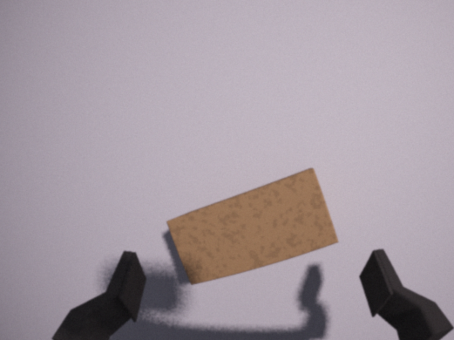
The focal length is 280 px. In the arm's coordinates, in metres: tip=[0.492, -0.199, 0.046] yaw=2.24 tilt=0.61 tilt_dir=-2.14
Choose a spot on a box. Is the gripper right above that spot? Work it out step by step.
Box: at (254, 228)
Spot straight below the gripper: (262, 257)
Gap right in the picture ~ -0.005 m
Gap up in the picture ~ 0.015 m
Picture right, in the arm's axes = (cos(yaw), sin(yaw)) = (cos(2.24), sin(2.24)) = (-0.620, 0.784)
Picture up, in the arm's axes = (-sin(yaw), cos(yaw)) = (-0.784, -0.620)
Move = gap right * picture right + gap up * picture up = -0.005 * (-0.620, 0.784) + 0.015 * (-0.784, -0.620) = (-0.009, -0.013) m
New position = tip + move = (0.492, -0.199) + (-0.009, -0.013) = (0.483, -0.212) m
Length of the move = sqrt((-0.009)**2 + (-0.013)**2) = 0.016 m
Lined up (within 0.02 m)? 0.016 < 0.02, so yes
